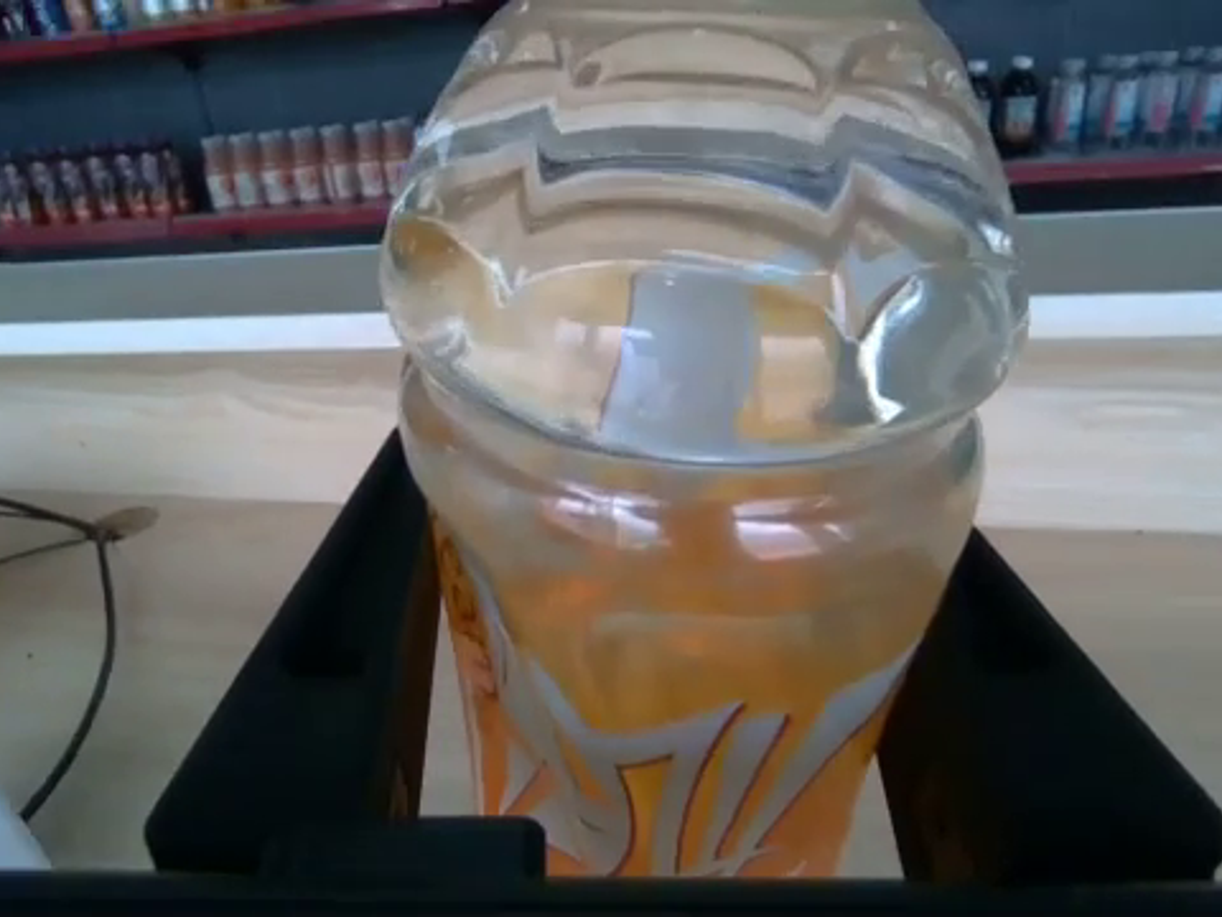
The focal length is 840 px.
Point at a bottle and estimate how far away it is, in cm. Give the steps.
Location: (1019, 87)
Edges: (1017, 154), (1022, 58)
Apparent size = √((1022 − 1017)² + (154 − 58)²) = 96 px
True size ≈ 16.5 cm
Distance from the camera = focal length × true size ÷ apparent size = 840 × 16.5 ÷ 96 = 144.4 cm
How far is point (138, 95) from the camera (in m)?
1.87
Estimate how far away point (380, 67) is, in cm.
177.0
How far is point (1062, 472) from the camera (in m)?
0.40
